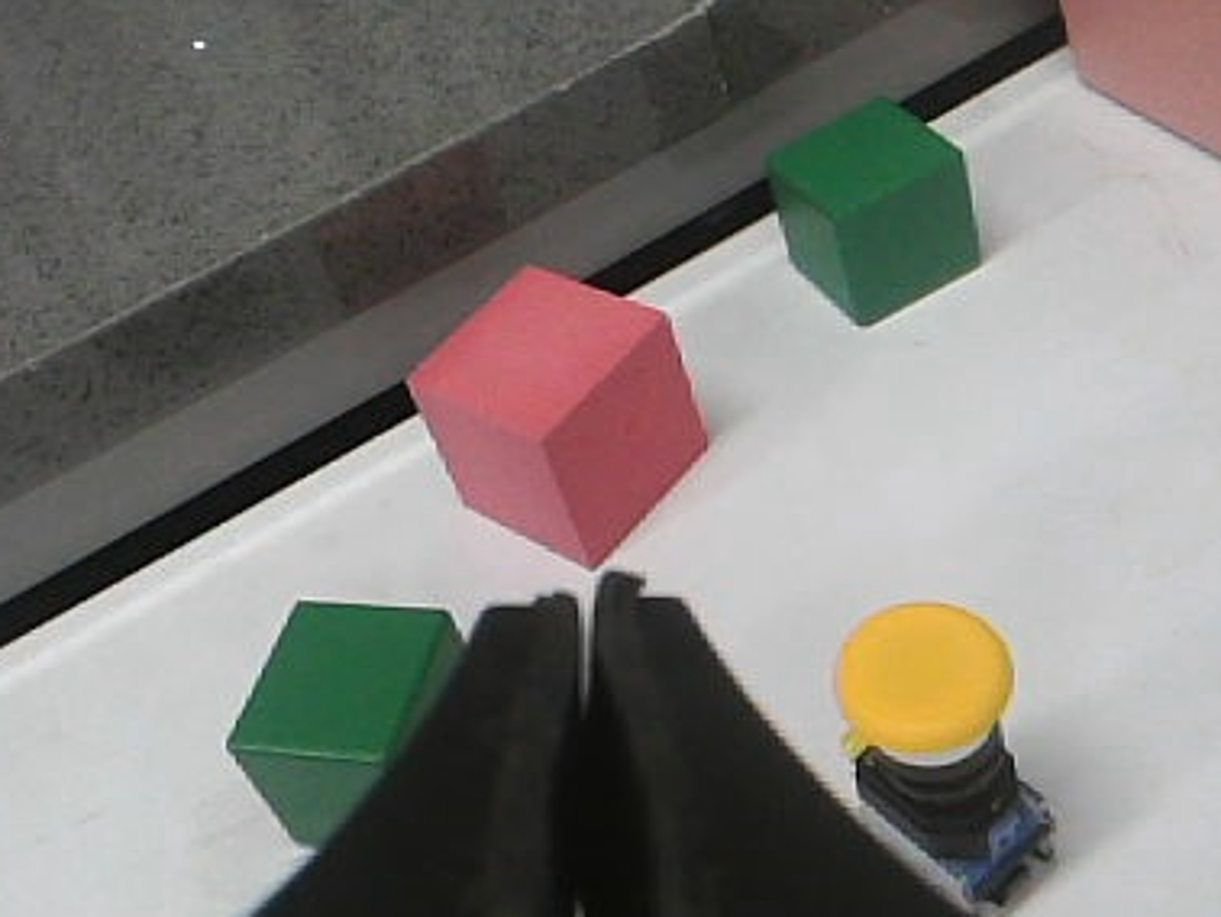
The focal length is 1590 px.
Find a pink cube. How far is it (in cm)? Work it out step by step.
Position in the image: (560, 411)
Edges: (472, 315), (655, 498)
Apparent span = √((655 − 472)² + (498 − 315)²) = 259 px
Actual span ≈ 8.1 cm
Distance from the camera = focal length × actual span / apparent span = 1590 × 8.1 / 259 = 49.7 cm
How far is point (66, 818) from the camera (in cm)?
47.3
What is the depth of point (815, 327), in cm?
54.0
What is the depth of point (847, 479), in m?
0.488
